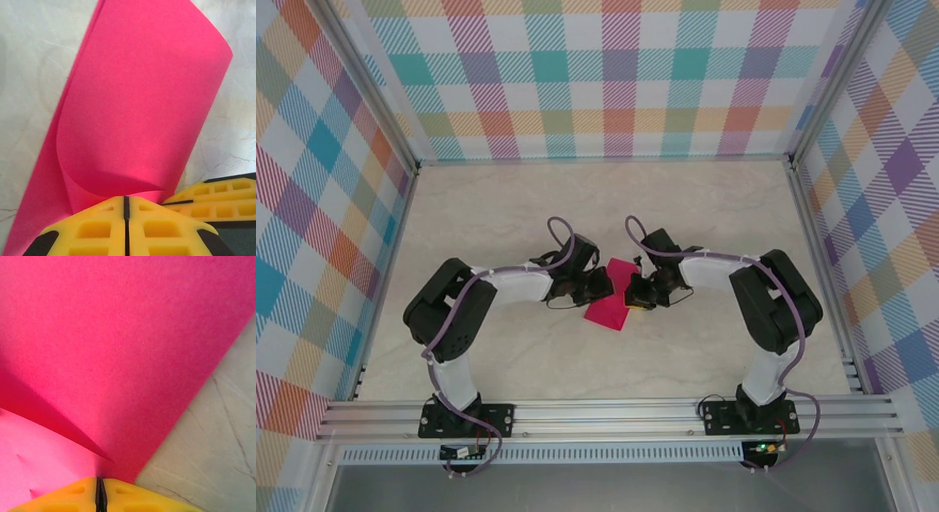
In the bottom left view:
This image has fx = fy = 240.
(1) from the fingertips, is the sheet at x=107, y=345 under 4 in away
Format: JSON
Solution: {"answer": true}
